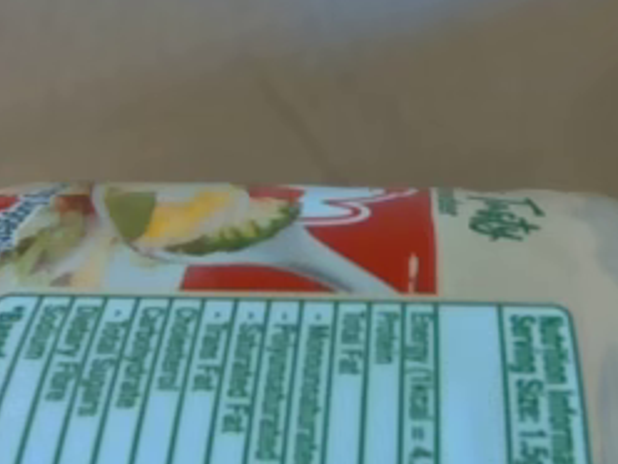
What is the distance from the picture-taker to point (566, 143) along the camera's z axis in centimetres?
19.3

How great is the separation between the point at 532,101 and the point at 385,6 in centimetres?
4.3

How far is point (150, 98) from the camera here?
19.9 centimetres

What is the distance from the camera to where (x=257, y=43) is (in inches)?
7.02

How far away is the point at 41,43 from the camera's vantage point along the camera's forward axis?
0.188 m

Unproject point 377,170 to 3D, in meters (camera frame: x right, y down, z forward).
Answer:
(0.019, -0.016, 0.212)

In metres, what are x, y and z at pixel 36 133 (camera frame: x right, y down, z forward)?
(-0.069, -0.026, 0.217)

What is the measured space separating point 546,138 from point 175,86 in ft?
0.295

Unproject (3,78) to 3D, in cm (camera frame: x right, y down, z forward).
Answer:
(-7.2, -3.7, 20.0)

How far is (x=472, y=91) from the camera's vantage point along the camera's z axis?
0.594 feet

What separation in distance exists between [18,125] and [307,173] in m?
0.074

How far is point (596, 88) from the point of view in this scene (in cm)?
17.5

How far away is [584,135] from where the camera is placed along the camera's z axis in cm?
19.0

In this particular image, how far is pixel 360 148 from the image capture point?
0.205 m

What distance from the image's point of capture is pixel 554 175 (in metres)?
0.204
